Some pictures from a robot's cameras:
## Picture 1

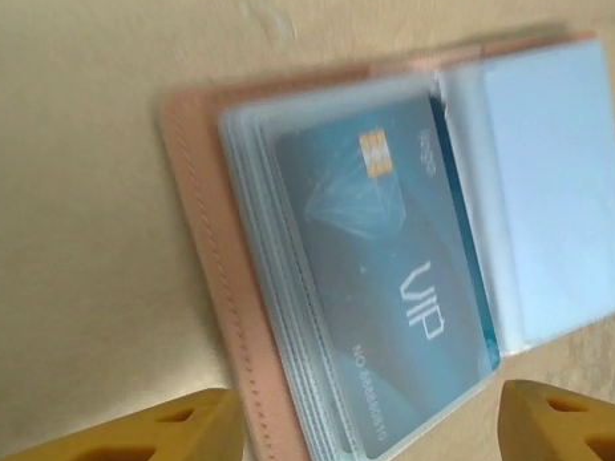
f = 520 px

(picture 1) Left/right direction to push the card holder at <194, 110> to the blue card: right.
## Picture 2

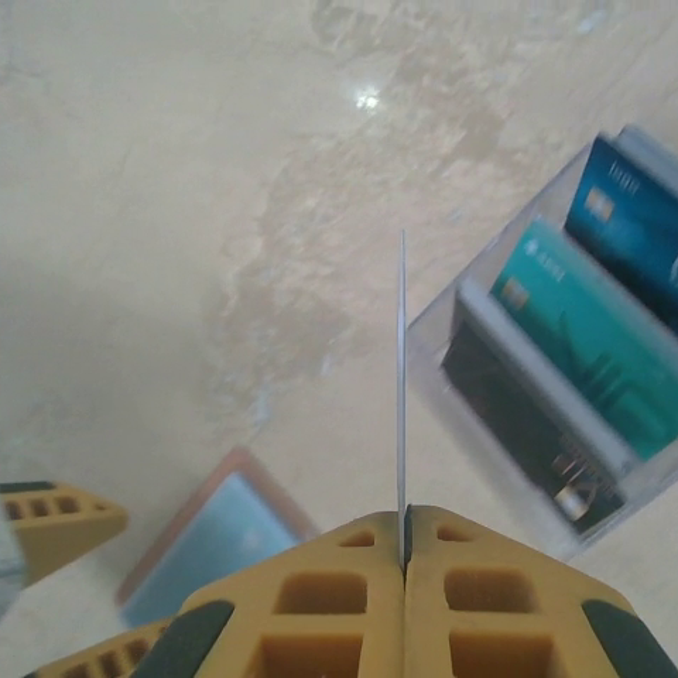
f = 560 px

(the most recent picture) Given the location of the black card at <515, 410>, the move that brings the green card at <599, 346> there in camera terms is 2.7cm to the left, 2.3cm down and 1.2cm forward.
